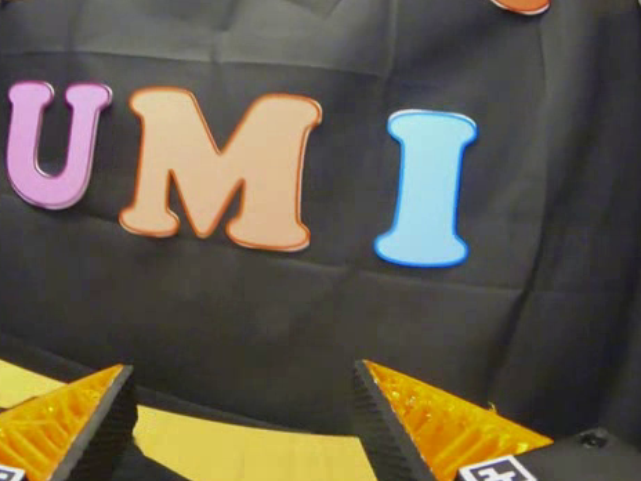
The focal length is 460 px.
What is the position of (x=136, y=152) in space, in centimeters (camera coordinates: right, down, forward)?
(-34.9, -19.0, 80.6)

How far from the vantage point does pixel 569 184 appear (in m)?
0.74

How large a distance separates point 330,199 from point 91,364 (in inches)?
23.53

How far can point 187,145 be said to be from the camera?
798 mm

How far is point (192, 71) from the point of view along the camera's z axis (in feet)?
2.63

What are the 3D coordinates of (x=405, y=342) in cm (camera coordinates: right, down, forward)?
(15.1, 19.7, 76.2)

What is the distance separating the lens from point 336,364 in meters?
0.77

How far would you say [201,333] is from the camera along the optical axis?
79.6cm

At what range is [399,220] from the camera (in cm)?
76.8

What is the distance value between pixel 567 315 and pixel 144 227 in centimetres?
80.8

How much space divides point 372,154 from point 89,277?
0.60 metres

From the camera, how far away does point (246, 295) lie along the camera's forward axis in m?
0.79

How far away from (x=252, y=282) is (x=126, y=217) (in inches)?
11.05

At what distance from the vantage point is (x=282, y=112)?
786 millimetres

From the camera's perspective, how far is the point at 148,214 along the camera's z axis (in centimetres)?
80.4

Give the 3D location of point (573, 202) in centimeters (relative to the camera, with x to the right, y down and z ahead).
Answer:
(47.1, -6.6, 74.4)

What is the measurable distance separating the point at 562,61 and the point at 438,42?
264mm

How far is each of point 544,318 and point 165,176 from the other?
759 mm
